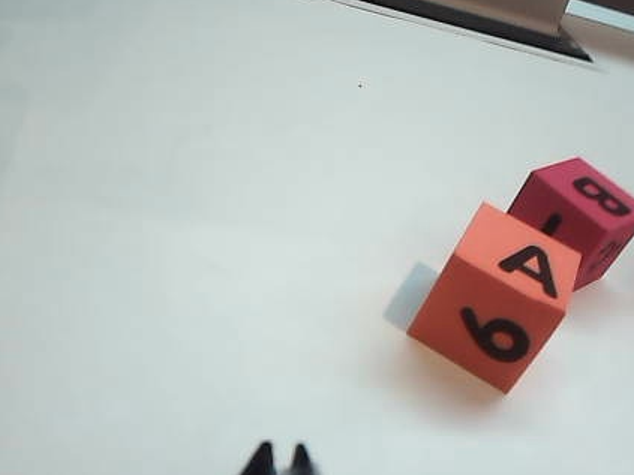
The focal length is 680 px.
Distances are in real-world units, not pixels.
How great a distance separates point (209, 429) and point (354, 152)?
0.705 ft

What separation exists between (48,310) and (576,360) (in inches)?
9.34

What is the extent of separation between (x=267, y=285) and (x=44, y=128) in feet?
0.463

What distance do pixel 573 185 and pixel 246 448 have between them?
8.69 inches

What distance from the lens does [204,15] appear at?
49.5 cm

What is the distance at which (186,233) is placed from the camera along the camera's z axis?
315 mm

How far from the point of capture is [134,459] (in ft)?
0.748

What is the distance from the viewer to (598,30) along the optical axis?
781 mm

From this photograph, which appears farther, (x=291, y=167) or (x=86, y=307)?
(x=291, y=167)

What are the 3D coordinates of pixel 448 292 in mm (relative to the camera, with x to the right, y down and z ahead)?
(56, 23, 286)

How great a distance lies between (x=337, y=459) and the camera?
250mm

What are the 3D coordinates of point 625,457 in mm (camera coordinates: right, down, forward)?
(132, 94, 292)

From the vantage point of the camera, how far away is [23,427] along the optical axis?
225 millimetres

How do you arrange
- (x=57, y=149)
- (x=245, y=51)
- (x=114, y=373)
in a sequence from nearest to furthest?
(x=114, y=373) → (x=57, y=149) → (x=245, y=51)

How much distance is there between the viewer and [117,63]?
40.8cm

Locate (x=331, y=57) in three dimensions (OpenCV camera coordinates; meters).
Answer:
(0.011, -0.136, 0.506)

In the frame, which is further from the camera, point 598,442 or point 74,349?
point 598,442

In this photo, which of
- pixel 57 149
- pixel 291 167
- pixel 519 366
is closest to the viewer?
pixel 519 366

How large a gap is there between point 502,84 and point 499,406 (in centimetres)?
34.8

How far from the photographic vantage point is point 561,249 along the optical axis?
0.990ft

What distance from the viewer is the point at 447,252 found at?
36.2 cm

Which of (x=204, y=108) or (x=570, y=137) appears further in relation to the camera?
(x=570, y=137)

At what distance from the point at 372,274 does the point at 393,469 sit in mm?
102
